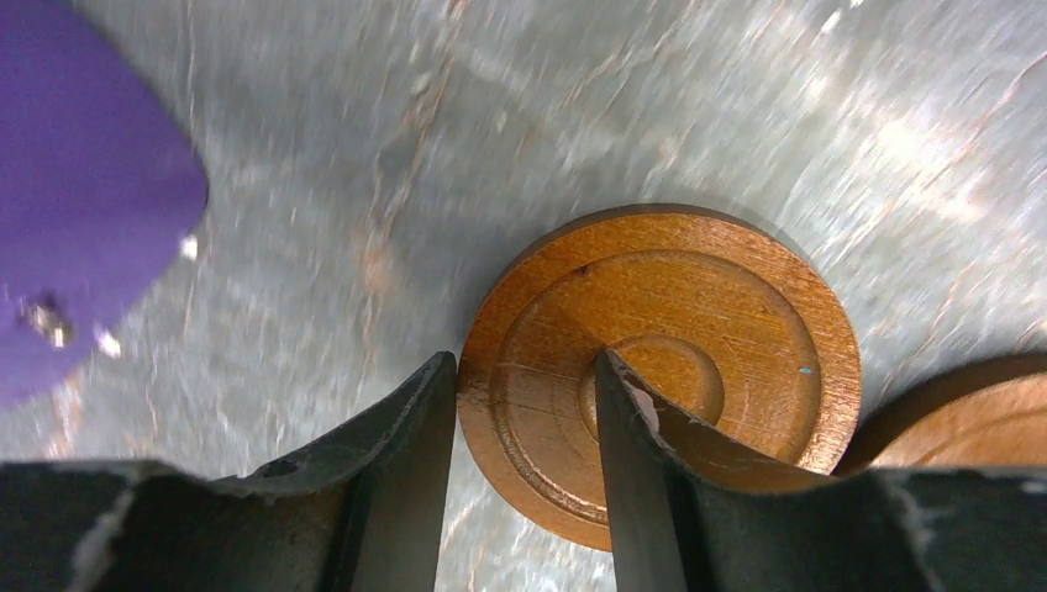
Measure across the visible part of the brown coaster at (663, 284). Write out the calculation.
True size ~ 10.6 cm
Opposite edges: (464, 429), (835, 300)
Size in pixels = sqrt((835 - 464)**2 + (429 - 300)**2) = 393 px
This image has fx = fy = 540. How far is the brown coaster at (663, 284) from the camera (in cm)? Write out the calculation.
Distance from the camera = focal length * true size / size in pixels = 540 * 10.6 / 393 = 14.6 cm
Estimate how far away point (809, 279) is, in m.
0.13
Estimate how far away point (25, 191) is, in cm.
10.4
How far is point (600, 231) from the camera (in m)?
0.14
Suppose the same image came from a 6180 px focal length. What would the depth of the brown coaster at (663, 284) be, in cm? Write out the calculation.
Distance from the camera = focal length * true size / size in pixels = 6180 * 10.6 / 393 = 166.7 cm
